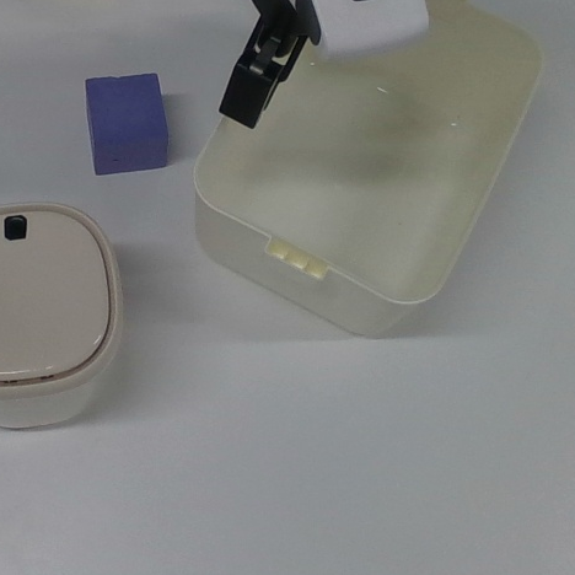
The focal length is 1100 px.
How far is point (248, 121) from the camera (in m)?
0.74
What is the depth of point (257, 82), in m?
0.70
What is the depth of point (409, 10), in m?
0.61
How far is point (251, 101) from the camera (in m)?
0.72
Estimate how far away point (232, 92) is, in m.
0.72
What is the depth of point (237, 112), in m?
0.74
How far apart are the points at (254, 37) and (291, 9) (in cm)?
6.7
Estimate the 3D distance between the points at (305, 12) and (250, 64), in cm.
8.4
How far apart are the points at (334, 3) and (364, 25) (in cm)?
2.0
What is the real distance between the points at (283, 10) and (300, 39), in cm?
5.5
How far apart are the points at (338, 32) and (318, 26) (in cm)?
1.1
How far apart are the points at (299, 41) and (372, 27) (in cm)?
12.1
